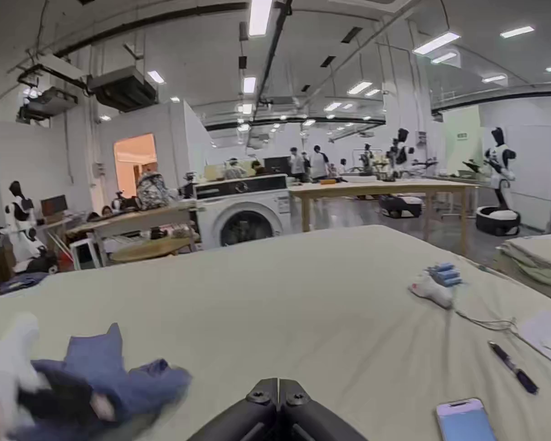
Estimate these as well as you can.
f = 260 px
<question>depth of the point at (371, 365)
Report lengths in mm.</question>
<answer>About 337 mm.</answer>
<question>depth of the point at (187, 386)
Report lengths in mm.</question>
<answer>About 329 mm.</answer>
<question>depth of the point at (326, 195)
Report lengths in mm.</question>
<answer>About 1728 mm.</answer>
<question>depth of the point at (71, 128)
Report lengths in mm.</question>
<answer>About 4792 mm.</answer>
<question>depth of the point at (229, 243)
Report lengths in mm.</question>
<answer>About 1672 mm.</answer>
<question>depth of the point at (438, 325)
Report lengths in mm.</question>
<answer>About 398 mm.</answer>
